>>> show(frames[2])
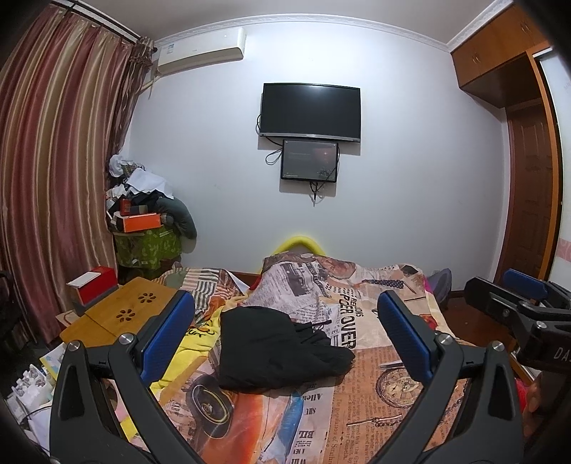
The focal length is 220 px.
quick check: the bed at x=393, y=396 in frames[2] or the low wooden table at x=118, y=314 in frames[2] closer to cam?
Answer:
the bed
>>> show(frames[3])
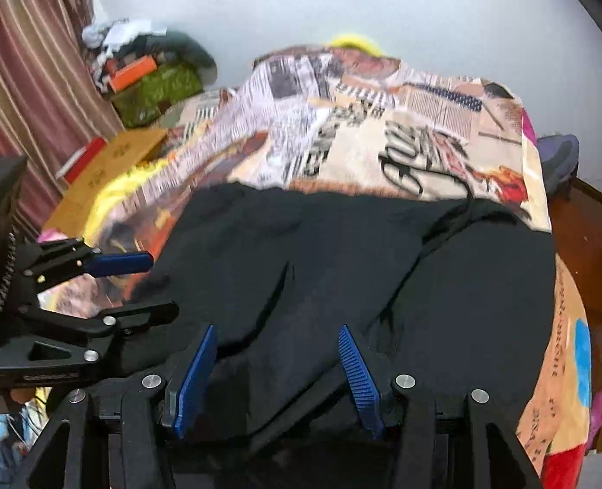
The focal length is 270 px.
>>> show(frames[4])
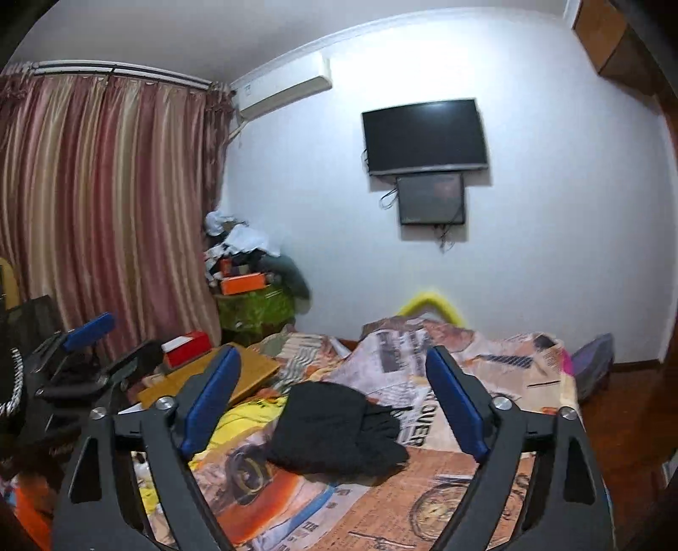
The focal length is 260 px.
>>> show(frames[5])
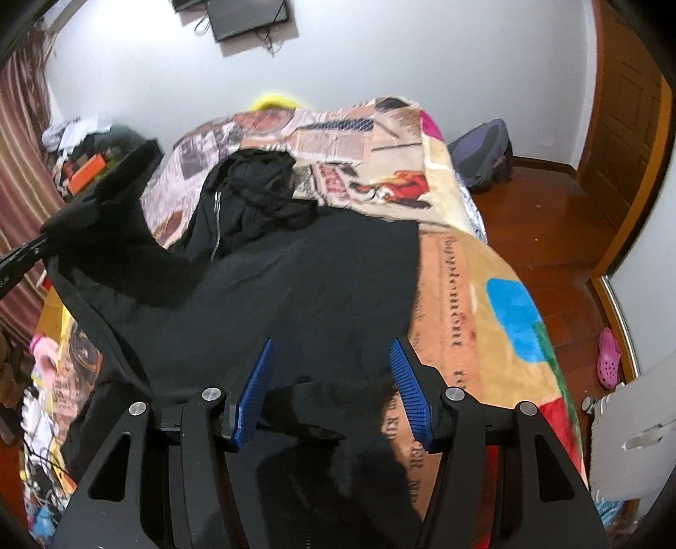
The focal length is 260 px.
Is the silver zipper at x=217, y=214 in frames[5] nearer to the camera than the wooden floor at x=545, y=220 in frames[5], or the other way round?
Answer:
the silver zipper
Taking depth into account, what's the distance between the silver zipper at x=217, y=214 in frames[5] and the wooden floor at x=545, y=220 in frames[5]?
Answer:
4.8 ft
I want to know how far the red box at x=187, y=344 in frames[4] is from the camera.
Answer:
3.6 ft
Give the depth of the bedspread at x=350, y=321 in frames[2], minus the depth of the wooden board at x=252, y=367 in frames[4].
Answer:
-1.1 ft
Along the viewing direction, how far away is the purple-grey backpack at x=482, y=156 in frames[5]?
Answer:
3.4 ft
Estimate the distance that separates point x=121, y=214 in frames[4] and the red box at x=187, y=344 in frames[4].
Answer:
3.2 ft
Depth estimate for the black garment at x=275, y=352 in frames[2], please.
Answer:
1.4 ft
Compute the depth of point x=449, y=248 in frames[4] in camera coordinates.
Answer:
4.6 ft
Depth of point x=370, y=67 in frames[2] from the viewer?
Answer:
4.3 ft
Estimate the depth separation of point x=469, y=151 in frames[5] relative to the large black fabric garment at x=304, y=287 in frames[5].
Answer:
2.8 ft
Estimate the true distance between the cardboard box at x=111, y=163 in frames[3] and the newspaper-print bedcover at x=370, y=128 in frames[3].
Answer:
2.6 ft
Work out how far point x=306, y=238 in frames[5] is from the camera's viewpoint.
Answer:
0.9 ft
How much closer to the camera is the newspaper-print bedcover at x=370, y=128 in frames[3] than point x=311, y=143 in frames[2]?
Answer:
3.5 ft
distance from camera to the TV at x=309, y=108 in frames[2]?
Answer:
4.5 ft
